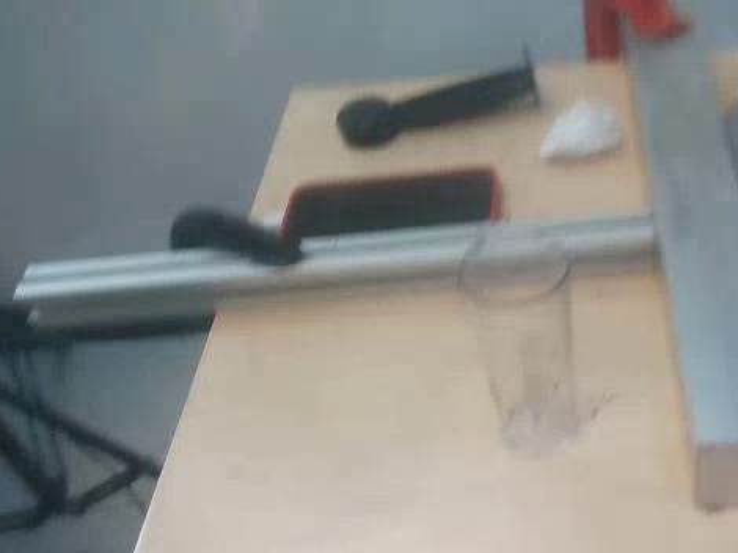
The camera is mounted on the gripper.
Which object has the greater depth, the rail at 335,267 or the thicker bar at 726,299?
The rail
